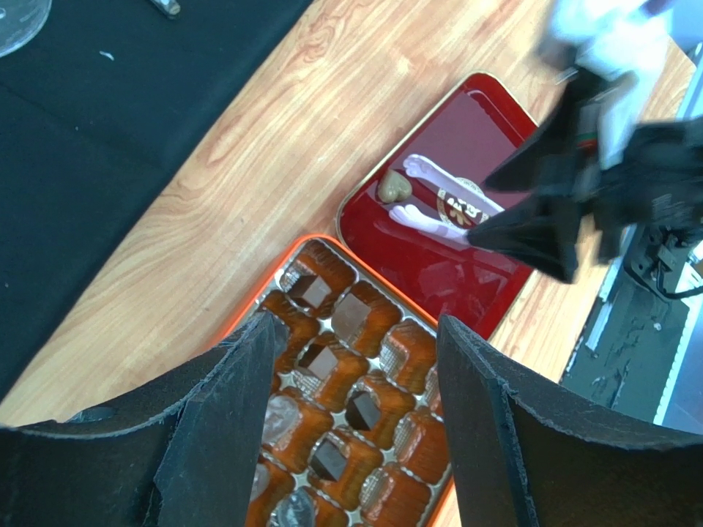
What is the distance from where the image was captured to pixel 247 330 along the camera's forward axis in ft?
0.404

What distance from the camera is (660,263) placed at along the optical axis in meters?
0.506

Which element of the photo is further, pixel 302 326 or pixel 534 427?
pixel 302 326

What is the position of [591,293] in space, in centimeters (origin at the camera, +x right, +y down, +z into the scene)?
(24.1, 3.1, 47.3)

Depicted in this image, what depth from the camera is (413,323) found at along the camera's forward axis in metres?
0.336

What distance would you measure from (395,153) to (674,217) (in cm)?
22.7

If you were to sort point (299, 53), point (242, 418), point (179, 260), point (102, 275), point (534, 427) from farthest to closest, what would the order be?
point (299, 53), point (179, 260), point (102, 275), point (242, 418), point (534, 427)

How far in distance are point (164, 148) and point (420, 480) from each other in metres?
0.289

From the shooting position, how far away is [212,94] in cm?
35.3

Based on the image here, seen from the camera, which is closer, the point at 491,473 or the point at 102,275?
the point at 491,473

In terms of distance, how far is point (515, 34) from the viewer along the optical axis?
0.503m

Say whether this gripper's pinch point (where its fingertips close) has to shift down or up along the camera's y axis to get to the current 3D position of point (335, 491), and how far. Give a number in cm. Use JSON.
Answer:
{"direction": "down", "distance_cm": 12.9}

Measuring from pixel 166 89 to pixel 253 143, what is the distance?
2.79 inches

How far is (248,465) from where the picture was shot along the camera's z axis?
0.371ft

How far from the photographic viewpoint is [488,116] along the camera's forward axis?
462 mm

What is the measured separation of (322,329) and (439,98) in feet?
0.854

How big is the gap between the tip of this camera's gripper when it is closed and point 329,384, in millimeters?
182

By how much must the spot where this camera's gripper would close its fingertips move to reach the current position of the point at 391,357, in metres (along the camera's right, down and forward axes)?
(0.027, 0.046, 0.185)

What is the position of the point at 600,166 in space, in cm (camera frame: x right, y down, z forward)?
(12.9, -5.0, 24.4)

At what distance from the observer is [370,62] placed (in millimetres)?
425

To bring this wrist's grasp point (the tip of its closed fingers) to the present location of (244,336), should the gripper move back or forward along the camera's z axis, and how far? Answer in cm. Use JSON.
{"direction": "back", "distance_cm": 3.0}

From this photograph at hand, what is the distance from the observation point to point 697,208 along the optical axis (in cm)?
23.6

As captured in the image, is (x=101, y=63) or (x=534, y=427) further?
(x=101, y=63)

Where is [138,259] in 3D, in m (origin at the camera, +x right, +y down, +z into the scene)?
(-0.144, -0.003, 0.322)

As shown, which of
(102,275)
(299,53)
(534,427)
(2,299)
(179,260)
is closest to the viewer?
(534,427)

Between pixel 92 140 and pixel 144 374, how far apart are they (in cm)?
15.8

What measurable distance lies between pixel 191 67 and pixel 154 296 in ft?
0.559
